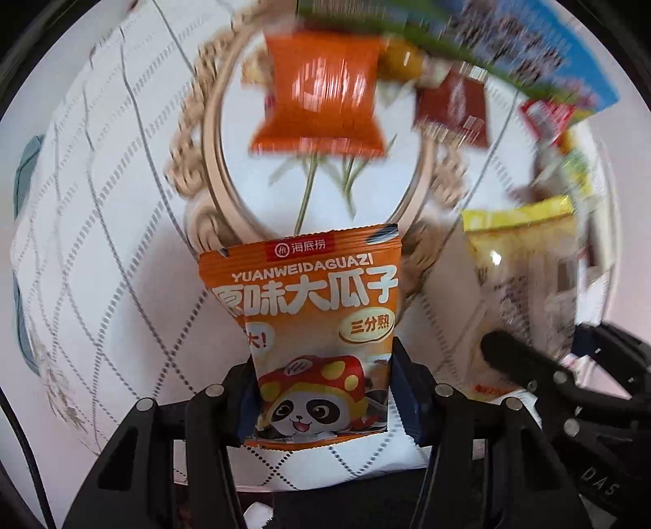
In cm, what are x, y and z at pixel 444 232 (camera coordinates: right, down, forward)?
(7.3, -2.8, 14.2)

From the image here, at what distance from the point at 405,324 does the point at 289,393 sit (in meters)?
0.08

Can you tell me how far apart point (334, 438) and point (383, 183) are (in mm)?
138

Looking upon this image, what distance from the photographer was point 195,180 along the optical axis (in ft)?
0.41

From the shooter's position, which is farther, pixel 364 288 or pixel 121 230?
pixel 121 230

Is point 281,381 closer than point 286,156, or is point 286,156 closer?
point 281,381

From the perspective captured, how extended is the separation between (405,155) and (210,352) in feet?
0.56

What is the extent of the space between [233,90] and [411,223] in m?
0.15

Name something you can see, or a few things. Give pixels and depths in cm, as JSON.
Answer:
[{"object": "orange packet", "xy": [309, 325], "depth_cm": 8.5}, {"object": "counter", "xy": [121, 243], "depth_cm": 12.2}]

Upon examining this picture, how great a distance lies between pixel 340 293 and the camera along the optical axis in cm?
8.5

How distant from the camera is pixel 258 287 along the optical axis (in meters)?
0.08

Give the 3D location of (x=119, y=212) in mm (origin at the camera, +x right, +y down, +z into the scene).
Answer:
(-141, -44, 120)

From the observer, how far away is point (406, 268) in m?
0.14

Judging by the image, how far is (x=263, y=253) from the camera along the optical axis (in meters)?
0.08

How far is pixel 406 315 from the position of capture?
0.14 meters

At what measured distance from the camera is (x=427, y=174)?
14.0cm

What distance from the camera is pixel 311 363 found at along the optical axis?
0.288 feet

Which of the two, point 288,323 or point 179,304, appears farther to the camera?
point 179,304
